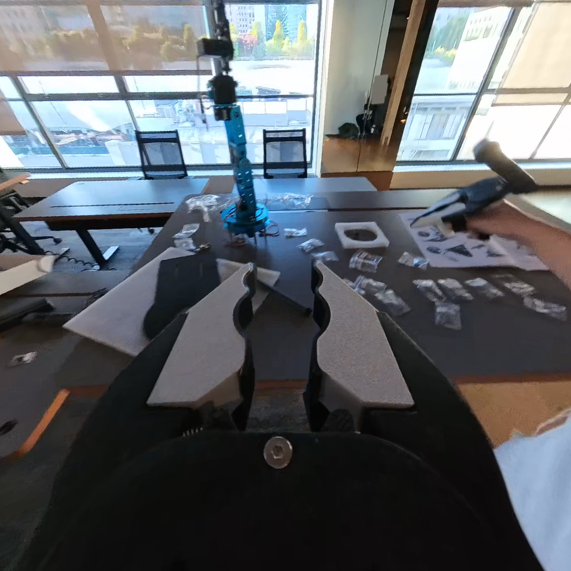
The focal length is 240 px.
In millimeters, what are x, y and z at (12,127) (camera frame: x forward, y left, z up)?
(3121, 3554, 2055)

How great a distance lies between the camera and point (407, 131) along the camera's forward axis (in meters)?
3.420

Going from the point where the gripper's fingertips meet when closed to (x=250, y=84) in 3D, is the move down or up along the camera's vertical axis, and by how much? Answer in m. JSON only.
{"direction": "up", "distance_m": 2.504}

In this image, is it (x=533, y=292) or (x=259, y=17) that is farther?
(x=259, y=17)

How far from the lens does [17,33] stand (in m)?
2.588

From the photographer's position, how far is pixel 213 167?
141.13 inches

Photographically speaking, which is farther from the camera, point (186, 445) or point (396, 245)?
point (396, 245)

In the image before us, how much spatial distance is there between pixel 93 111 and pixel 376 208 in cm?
414.7

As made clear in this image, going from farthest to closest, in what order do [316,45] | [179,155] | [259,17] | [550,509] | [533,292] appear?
[316,45] → [259,17] → [179,155] → [533,292] → [550,509]

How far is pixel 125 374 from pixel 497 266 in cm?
71.5

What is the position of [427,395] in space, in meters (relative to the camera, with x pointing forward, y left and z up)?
(0.064, -0.038, -0.030)

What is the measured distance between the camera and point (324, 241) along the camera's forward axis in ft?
2.144

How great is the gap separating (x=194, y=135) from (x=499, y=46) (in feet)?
12.856

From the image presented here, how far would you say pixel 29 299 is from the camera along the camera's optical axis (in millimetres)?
1007

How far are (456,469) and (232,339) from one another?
6.6 cm

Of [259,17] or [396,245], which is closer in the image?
[396,245]

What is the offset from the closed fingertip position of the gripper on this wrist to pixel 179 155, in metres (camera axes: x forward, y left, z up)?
(2.320, 1.091, 1.332)

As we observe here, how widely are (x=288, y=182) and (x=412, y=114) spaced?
8.115ft

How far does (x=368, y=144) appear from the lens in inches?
114.35

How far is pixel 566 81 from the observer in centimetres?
309.1

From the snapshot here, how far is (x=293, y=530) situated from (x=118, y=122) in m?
4.482

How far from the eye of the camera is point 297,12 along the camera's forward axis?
2622 mm

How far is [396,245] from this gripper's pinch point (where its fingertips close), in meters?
0.567

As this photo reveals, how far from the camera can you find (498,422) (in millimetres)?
947

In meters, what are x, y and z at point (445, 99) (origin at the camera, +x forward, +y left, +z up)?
(3.188, -2.131, 2.480)

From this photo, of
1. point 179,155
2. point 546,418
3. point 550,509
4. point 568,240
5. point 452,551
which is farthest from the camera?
point 179,155

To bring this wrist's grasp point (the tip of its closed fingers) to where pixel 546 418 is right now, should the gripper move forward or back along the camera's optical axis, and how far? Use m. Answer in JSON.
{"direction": "forward", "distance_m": 0.664}
